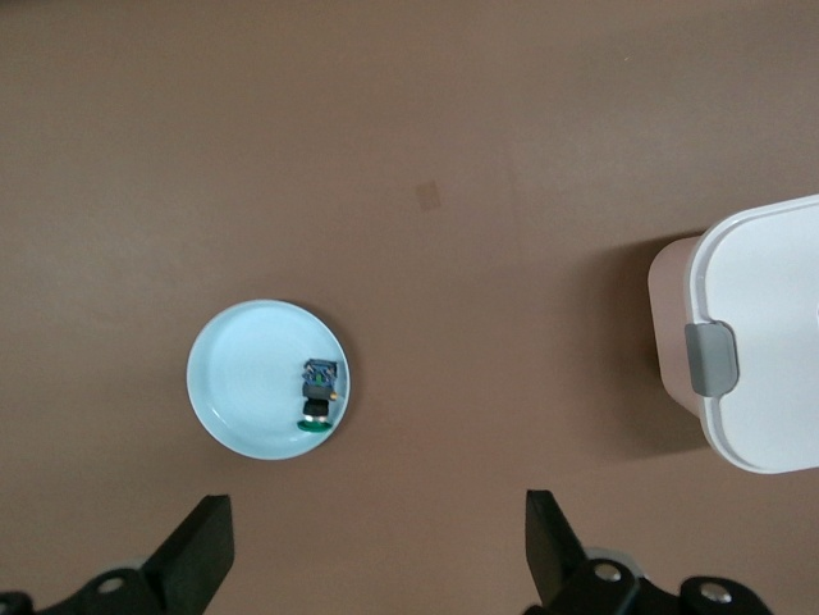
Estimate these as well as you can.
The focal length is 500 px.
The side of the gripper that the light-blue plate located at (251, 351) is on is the left.
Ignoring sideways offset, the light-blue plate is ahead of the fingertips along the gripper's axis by 40.9 centimetres.
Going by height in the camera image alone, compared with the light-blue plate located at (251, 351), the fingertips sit lower.
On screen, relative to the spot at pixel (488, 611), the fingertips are higher.
